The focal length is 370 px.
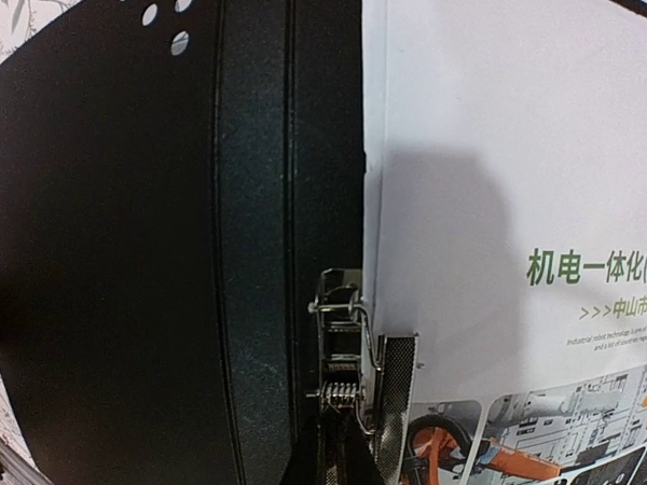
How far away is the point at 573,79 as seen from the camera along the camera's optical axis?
4.74 inches

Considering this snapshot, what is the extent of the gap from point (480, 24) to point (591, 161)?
0.07 meters

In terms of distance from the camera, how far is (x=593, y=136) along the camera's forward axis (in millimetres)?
123

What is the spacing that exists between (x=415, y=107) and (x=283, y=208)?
6.9cm

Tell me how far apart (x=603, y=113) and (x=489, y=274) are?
89 millimetres

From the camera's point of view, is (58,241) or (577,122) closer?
(577,122)

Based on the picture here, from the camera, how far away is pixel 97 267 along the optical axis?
183mm

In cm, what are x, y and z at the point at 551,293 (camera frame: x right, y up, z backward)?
(9.9, -2.2, -13.7)

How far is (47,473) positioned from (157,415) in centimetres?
24.5

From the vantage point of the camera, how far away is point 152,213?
0.556 feet

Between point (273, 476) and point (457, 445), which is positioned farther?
point (457, 445)

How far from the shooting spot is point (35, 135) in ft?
0.61

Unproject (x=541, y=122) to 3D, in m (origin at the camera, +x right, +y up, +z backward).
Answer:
(0.089, 0.049, -0.127)

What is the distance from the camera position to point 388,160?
143 mm

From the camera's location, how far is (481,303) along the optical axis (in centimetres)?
14.4

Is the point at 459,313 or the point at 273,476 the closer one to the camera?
the point at 273,476

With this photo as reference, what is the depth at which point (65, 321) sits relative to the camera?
19.8 centimetres

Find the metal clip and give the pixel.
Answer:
(346, 350)
